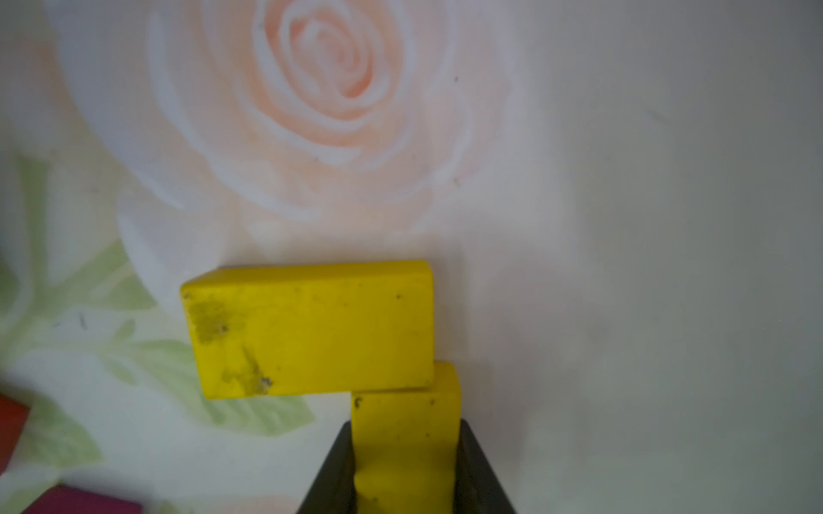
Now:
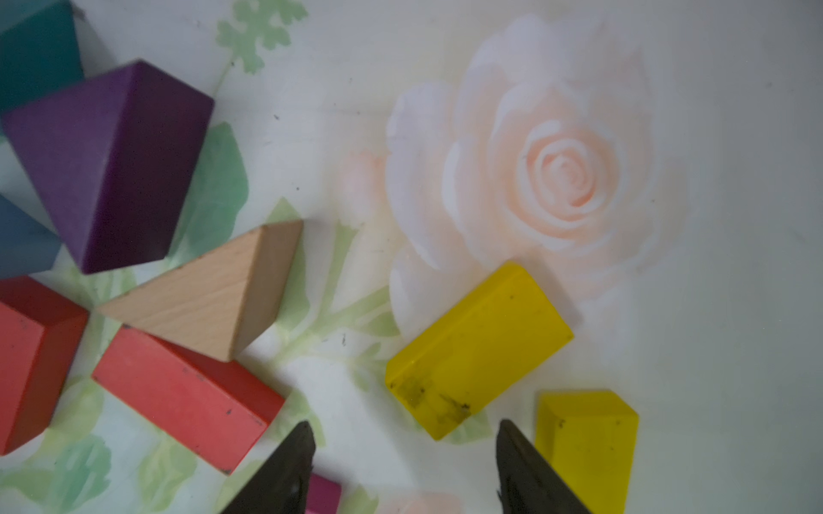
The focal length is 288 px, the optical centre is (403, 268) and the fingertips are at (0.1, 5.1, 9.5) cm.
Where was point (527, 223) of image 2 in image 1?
[290, 129]
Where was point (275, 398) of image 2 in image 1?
[15, 408]
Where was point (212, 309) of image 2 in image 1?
out of view
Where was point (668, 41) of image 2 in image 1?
out of view
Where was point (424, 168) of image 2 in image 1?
[119, 57]
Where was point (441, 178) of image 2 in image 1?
[149, 71]
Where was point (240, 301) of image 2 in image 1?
out of view
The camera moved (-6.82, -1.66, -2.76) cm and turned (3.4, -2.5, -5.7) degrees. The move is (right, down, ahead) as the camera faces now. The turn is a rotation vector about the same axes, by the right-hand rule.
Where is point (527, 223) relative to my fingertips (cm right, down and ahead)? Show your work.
Same point in image 1: (290, 129)
Lens distortion: small
Corrected for the turn = (290, 129) rotated by (-3.4, 2.5, 5.7) degrees = (320, 142)
Disparity in x = 320 - 527 = -207 px
Pixels from centre = 320 - 403 = -83 px
Depth = (focal length × move right - pixels from centre × move ahead) / disparity = (288 × (-6.82) - (-83) × (-2.76)) / (-207) = (-1964.16 - 229.08) / (-207) = -2193.24 / (-207) = 10.6 cm
Right of the camera ≈ 4.6 cm
Down from the camera ≈ -1.5 cm
Offset = (right, down, depth) - fingertips = (4.6, -1.5, 10.6) - (0.1, 5.1, 9.5) = (4.5, -6.6, 1.1) cm
Between the fingers? no
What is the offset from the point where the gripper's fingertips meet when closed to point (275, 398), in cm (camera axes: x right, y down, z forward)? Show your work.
Same point in image 1: (15, 408)
Lens distortion: small
Corrected for the turn = (15, 408) rotated by (-3.4, 2.5, 5.7) degrees = (27, 383)
Disparity in x = 27 - 275 = -248 px
Pixels from centre = 27 - 403 = -376 px
Depth = (focal length × move right - pixels from centre × move ahead) / disparity = (288 × (-6.82) - (-376) × (-2.76)) / (-248) = (-1964.16 - 1037.76) / (-248) = -3001.92 / (-248) = 12.1 cm
Right of the camera ≈ -5.4 cm
Down from the camera ≈ 5.1 cm
Offset = (right, down, depth) - fingertips = (-5.4, 5.1, 12.1) - (0.1, 5.1, 9.5) = (-5.5, 0.0, 2.6) cm
Between the fingers? no
